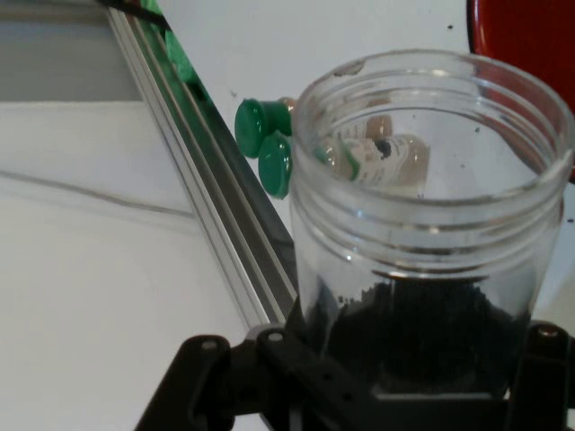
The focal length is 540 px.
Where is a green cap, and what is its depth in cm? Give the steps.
Position in the image: (274, 161)
Edge pixels: (274, 131), (274, 197)
Span in pixels = 197 - 131 = 66 px
True span ≈ 3.8 cm
Depth = focal length * true span / span in pixels = 540 * 3.8 / 66 = 31.1 cm
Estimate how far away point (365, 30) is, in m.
0.388
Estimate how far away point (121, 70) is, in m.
0.981
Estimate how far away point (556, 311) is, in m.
0.281
